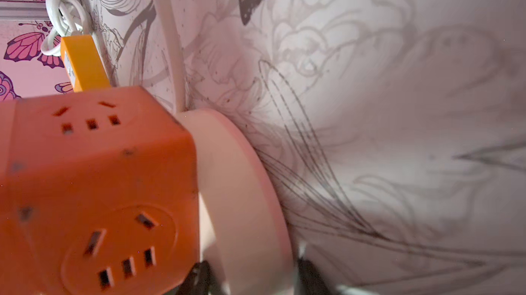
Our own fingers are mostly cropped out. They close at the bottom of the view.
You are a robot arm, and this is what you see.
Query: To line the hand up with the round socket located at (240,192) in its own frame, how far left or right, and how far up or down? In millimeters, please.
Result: 5 mm to the left, 29 mm up.
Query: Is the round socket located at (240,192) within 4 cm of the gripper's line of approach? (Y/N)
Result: Y.
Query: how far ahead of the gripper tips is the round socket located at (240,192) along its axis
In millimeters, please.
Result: 11 mm.
